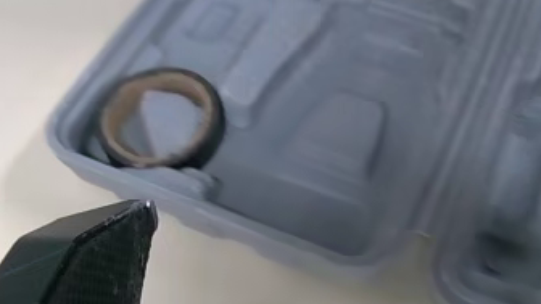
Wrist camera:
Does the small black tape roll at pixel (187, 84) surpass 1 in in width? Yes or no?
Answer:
yes
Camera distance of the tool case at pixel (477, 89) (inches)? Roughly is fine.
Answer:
9 in
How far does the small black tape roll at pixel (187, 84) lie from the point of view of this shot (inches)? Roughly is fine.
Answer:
9 in
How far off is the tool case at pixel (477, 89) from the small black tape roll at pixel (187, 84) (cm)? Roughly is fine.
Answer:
10 cm
